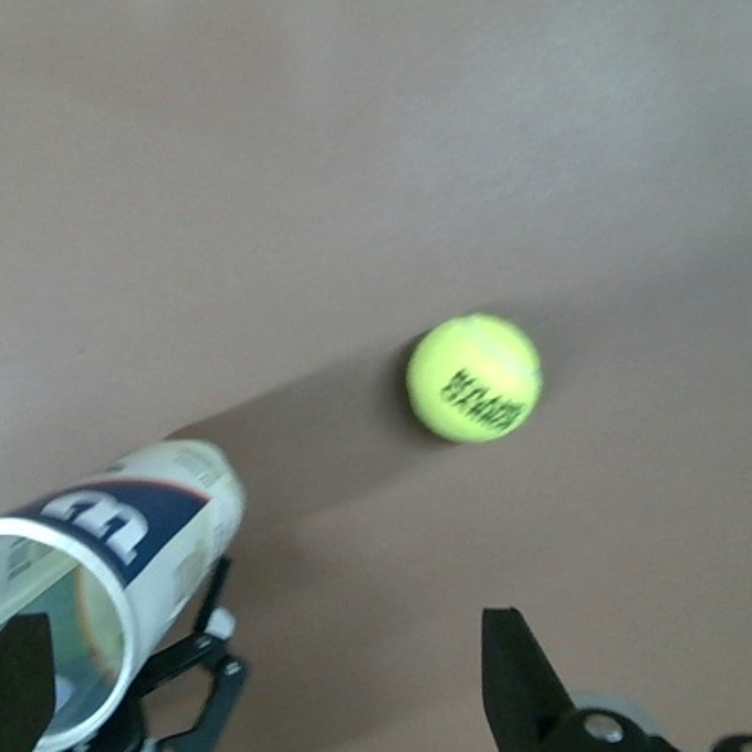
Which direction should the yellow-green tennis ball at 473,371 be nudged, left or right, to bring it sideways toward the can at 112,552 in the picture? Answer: left
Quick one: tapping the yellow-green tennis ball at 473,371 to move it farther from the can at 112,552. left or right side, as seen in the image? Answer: left
